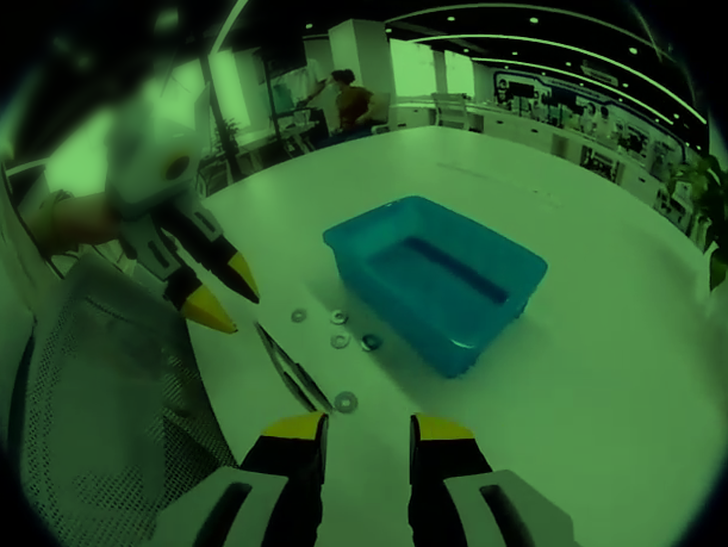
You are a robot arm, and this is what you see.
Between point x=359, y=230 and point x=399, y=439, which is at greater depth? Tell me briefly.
Point x=359, y=230 is farther.

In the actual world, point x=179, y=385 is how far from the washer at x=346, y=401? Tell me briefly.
My estimate is 0.170 meters.

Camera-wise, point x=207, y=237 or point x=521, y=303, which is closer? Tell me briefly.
Point x=521, y=303 is nearer.

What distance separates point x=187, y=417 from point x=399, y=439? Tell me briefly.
Around 0.182 meters.

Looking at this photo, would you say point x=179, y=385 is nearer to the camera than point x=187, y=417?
no

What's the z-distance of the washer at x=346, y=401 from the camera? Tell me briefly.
Approximately 0.160 meters.

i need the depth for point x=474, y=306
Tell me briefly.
That's 0.206 meters.

